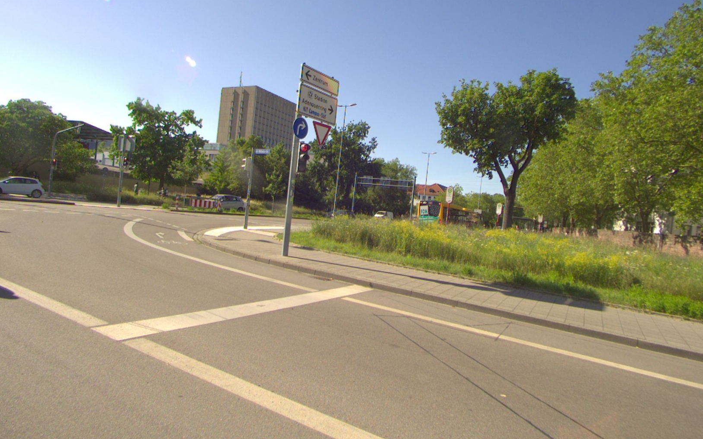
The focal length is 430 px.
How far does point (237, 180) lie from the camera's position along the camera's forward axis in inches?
2685

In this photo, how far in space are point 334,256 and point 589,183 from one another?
116 ft

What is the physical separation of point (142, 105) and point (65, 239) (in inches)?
1765

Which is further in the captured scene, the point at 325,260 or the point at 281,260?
the point at 325,260

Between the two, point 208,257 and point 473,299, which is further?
point 208,257

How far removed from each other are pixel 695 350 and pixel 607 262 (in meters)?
5.34

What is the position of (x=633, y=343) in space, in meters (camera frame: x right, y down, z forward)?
(4.70, 2.00, 7.35)

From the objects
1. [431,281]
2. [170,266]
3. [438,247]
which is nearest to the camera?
[170,266]

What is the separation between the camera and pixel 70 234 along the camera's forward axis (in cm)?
1174

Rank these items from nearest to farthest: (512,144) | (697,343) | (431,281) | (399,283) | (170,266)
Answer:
(697,343), (170,266), (399,283), (431,281), (512,144)

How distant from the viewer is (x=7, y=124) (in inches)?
1395

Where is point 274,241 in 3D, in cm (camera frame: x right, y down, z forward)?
(-282, 79, 1542)

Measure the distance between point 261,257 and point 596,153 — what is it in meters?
31.7

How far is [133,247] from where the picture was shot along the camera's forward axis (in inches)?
433

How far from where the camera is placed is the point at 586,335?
7669 millimetres

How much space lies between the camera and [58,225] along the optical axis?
13.3m

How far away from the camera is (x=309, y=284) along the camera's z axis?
29.8ft

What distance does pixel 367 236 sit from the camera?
49.9 ft

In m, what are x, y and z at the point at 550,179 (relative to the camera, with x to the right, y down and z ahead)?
(26.09, -5.04, 57.30)

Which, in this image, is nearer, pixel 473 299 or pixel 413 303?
pixel 413 303

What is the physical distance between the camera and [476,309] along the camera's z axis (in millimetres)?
8598

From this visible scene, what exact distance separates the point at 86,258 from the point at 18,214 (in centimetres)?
865

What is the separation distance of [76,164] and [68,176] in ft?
19.9
